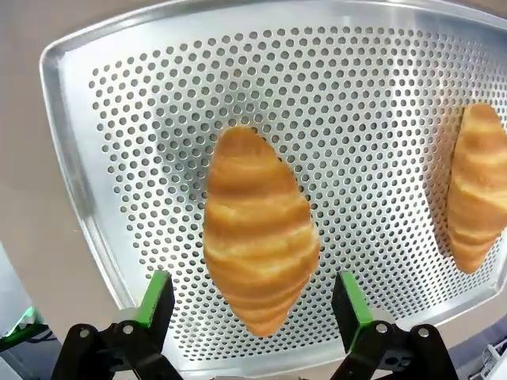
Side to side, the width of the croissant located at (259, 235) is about 0.064 m.
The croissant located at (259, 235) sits 0.144 m from the camera.
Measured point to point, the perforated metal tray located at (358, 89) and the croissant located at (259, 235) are 0.107 m apart.
